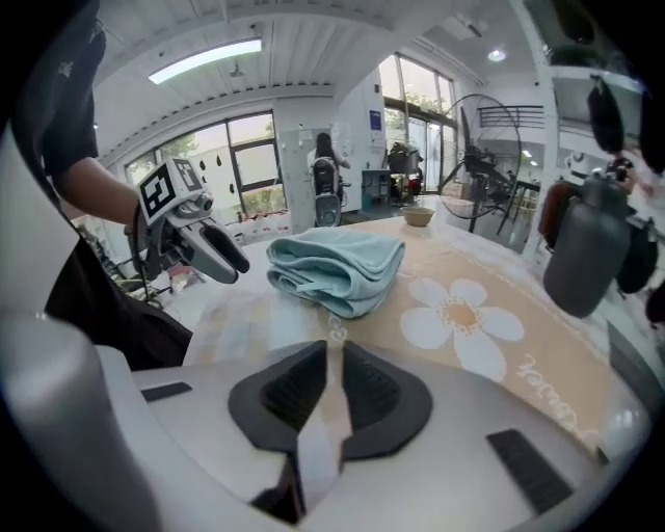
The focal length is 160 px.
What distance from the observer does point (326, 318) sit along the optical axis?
0.20 metres

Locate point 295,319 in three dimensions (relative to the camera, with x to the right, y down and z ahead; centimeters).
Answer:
(-5.4, 7.3, 19.6)

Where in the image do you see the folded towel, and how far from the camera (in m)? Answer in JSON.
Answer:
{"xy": [338, 269], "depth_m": 0.174}

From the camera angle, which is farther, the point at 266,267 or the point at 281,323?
the point at 266,267

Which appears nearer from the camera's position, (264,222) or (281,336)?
(281,336)

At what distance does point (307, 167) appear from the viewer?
2.52 meters

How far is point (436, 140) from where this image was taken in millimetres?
3448

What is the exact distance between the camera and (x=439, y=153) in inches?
142.94

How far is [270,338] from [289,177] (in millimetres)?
2965

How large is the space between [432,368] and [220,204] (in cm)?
377.0

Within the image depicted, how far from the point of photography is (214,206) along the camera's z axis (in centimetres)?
259.1

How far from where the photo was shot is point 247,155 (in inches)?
98.36

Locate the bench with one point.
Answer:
(539,349)

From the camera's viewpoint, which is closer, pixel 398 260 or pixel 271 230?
pixel 398 260

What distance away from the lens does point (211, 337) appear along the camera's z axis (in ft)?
0.55

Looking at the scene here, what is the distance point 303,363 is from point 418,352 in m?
0.13

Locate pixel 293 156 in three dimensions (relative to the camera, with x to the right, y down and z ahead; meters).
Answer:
(-0.746, -1.877, 2.362)

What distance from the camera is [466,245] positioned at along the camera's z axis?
337 millimetres

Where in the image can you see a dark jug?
(582, 256)

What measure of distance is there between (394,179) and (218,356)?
4184 mm
